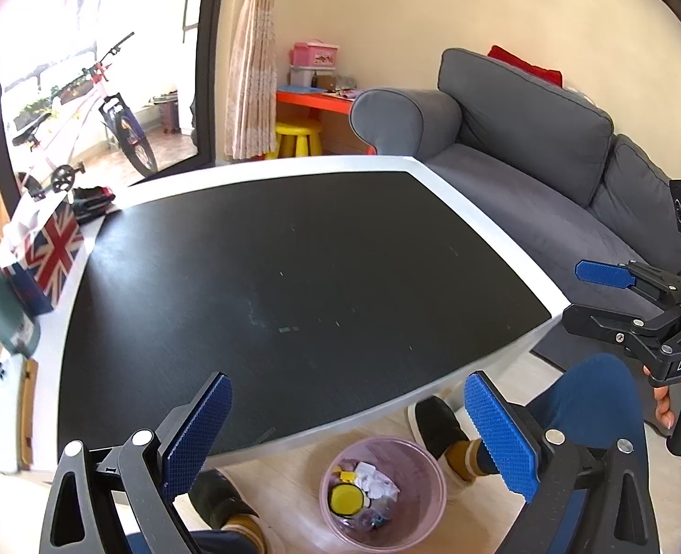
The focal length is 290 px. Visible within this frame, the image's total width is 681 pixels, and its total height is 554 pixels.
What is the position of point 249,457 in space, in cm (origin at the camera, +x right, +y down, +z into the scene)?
(-7.8, 14.9, 19.8)

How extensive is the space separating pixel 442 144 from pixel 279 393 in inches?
36.99

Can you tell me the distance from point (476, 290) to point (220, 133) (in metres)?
1.502

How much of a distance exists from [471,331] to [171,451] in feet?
1.038

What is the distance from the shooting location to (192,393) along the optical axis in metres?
0.214

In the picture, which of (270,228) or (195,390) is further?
(270,228)

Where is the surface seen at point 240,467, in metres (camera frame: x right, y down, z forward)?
(-0.228, 0.421, 0.513)

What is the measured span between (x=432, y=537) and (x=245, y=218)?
0.759 m

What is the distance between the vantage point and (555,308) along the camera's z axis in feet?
1.175

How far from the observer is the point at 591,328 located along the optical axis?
0.113 meters

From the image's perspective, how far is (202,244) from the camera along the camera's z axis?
0.358m

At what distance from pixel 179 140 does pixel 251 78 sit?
1206mm

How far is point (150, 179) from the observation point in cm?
119.3

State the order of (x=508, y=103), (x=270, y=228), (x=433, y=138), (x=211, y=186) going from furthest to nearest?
1. (x=508, y=103)
2. (x=433, y=138)
3. (x=211, y=186)
4. (x=270, y=228)

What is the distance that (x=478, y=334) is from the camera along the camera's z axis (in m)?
0.302

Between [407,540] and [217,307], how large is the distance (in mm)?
450

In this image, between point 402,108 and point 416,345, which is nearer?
point 416,345

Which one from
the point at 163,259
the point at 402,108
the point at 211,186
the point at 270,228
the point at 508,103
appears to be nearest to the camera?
the point at 163,259

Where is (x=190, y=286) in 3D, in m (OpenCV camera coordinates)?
(-0.174, 0.008, 0.302)

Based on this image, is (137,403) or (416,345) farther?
(416,345)

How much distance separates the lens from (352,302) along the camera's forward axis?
314 millimetres

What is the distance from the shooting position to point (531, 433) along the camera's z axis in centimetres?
6.3

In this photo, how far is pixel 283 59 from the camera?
126.0cm
